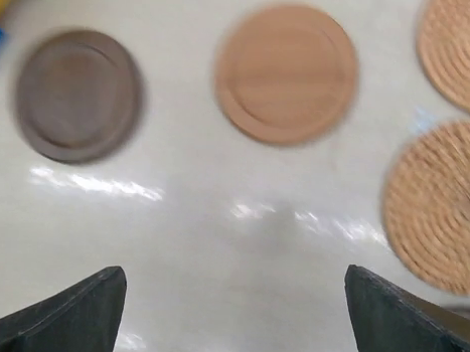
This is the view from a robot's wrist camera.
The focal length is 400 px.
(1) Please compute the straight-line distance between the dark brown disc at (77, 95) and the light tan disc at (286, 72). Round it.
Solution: 14 centimeters
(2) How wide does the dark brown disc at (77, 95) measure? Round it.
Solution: 9 centimeters
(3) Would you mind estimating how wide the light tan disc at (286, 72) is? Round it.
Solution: 9 centimeters
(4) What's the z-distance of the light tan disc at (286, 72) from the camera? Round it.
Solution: 25 centimeters
